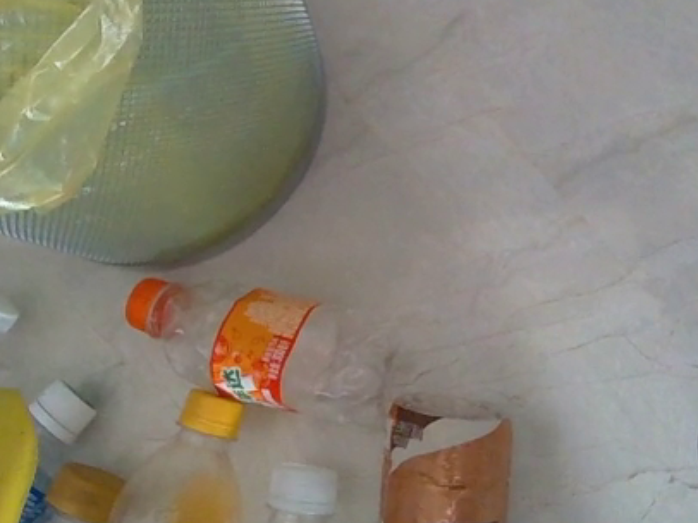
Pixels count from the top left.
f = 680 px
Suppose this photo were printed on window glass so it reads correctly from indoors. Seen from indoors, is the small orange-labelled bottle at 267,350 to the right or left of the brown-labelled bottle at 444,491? left
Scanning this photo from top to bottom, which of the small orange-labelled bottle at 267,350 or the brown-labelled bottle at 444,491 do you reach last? the brown-labelled bottle
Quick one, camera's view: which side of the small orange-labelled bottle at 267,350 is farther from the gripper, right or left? left
